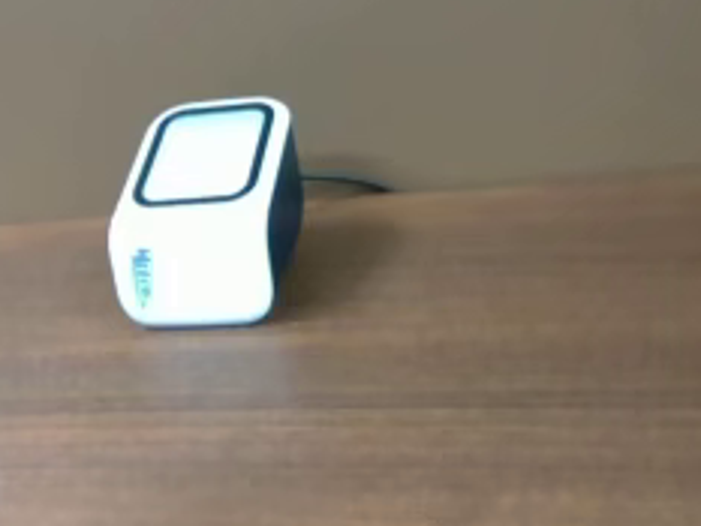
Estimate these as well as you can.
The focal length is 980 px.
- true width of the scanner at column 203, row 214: 10.1 cm
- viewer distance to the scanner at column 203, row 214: 50.9 cm
